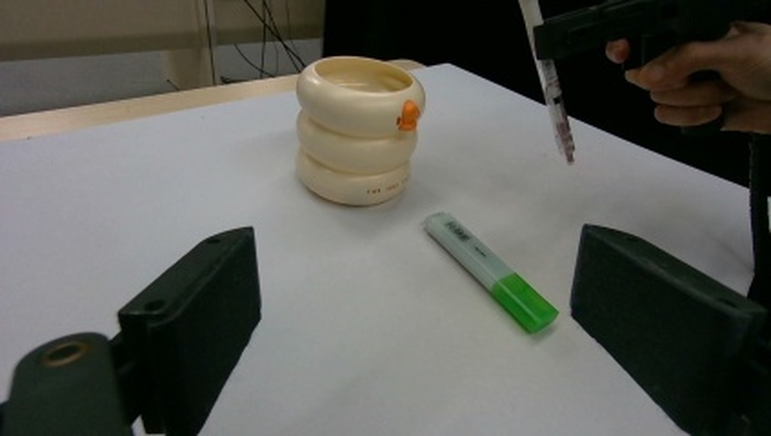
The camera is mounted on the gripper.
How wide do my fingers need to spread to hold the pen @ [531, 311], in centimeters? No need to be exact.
About 2 cm across.
